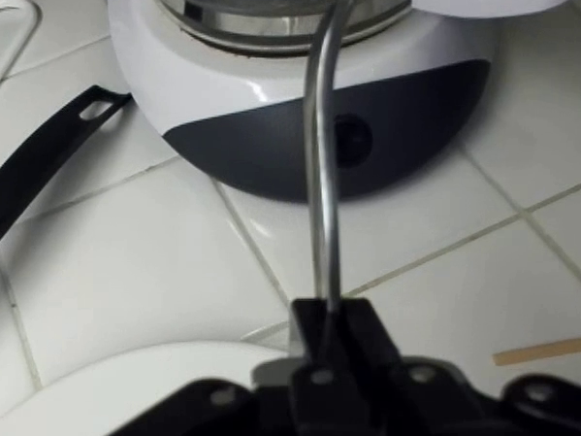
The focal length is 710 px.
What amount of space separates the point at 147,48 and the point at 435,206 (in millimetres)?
153

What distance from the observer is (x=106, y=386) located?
0.884ft

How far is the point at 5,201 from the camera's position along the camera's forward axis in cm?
30.9

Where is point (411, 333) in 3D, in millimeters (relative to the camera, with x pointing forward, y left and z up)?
(296, -49, -47)

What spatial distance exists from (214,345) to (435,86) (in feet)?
0.500

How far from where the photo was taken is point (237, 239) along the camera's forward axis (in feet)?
1.078

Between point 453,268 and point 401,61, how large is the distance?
9.2 cm

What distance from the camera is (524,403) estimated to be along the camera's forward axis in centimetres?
12.1

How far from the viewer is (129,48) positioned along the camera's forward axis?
0.353 metres

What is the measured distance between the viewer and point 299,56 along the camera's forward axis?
321mm

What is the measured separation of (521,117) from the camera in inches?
14.23

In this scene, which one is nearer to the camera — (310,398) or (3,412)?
(310,398)

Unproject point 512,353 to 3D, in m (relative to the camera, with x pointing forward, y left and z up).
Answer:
(0.288, -0.086, -0.053)

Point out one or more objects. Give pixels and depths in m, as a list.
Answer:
- metal fork [323, 138]: 0.176 m
- coffee maker [220, 88]: 0.321 m

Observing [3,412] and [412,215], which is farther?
[412,215]

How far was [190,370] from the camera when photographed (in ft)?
0.886

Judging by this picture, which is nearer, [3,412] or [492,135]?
[3,412]

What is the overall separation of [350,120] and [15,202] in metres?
0.154
